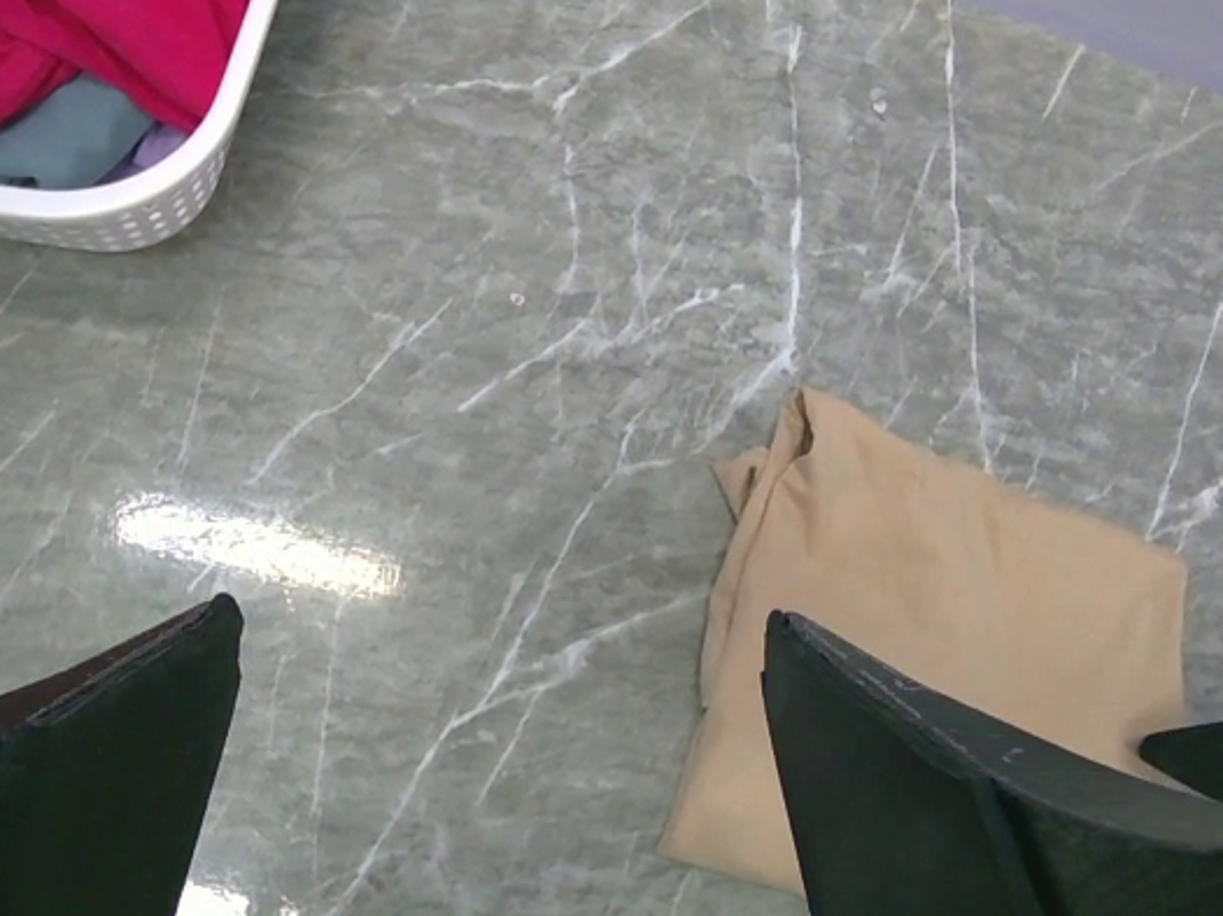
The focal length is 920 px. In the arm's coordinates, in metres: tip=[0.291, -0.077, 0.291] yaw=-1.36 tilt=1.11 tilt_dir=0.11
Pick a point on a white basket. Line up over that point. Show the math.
White basket: pixel (143, 199)
Where the gripper would land: (393, 686)
Gap right in the image ~ -0.110 m
Gap up in the image ~ 0.179 m
Image right, in the arm's axes = (cos(yaw), sin(yaw)) = (cos(-1.36), sin(-1.36)) = (0.209, -0.978)
Image up, in the arm's axes = (-sin(yaw), cos(yaw)) = (0.978, 0.209)
Move = gap right * image right + gap up * image up = -0.110 * (0.209, -0.978) + 0.179 * (0.978, 0.209) = (0.152, 0.145) m
Goal = tip + move = (0.291, -0.077) + (0.152, 0.145) = (0.443, 0.068) m
Distance to move = sqrt(0.152**2 + 0.145**2) = 0.210 m
Lined up before moving (within 0.02 m)? 0.210 >= 0.02, so no
